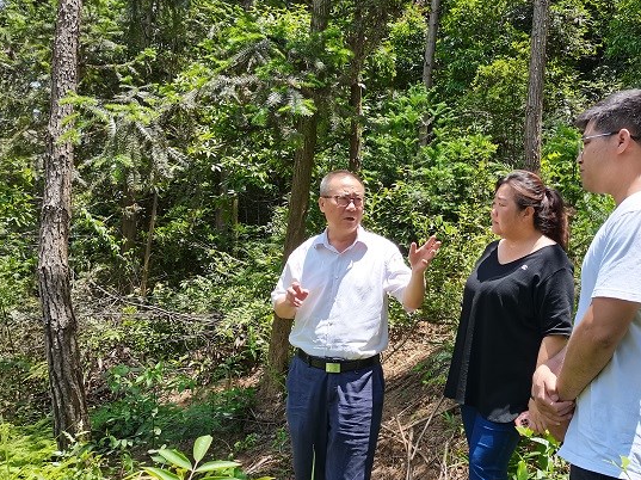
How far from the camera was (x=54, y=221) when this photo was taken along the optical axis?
18.7 feet

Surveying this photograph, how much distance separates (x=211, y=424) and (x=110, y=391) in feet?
5.68

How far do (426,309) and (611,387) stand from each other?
15.6 feet

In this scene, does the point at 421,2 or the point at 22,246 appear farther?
the point at 421,2

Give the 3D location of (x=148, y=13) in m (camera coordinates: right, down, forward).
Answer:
(-1.98, -2.63, 7.33)

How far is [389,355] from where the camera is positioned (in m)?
6.30

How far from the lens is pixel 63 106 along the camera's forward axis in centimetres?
561

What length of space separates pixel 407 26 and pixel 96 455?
481 inches

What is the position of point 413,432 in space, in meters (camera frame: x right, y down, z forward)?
(0.74, 1.53, 4.78)

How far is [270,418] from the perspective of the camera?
20.2 ft

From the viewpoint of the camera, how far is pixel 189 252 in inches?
457

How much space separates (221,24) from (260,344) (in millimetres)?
4216

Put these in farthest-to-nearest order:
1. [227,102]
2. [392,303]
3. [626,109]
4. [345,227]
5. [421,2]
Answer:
[421,2]
[392,303]
[227,102]
[345,227]
[626,109]

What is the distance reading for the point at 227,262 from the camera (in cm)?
975

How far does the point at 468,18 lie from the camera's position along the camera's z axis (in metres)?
14.9

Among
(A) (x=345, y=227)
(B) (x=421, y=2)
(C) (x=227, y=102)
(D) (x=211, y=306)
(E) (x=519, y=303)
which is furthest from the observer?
(B) (x=421, y=2)

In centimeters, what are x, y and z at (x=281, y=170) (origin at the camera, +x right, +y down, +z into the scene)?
(-45, -82, 723)

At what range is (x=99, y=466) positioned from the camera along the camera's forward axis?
5.38 m

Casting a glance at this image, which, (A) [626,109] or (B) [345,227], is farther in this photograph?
(B) [345,227]

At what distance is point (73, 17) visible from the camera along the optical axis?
5.63 metres

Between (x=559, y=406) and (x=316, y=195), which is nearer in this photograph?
(x=559, y=406)

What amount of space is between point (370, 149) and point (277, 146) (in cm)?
252

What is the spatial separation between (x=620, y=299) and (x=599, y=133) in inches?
19.9
